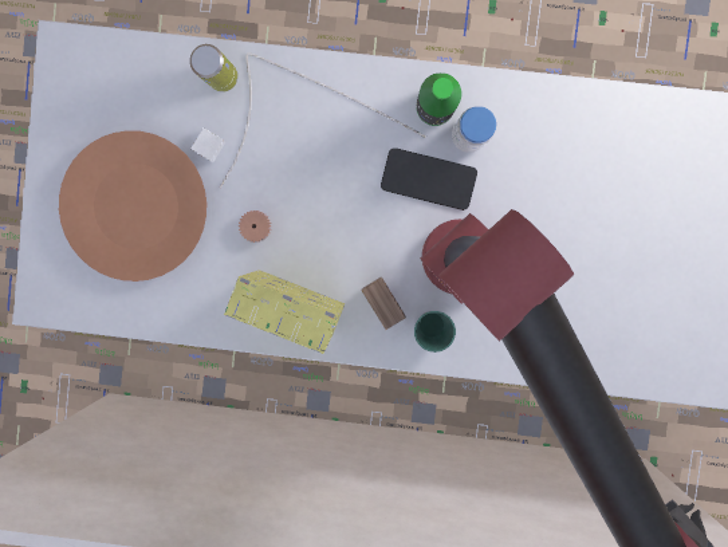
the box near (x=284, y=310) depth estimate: 1.21 m
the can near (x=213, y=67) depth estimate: 1.26 m
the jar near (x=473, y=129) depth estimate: 1.25 m
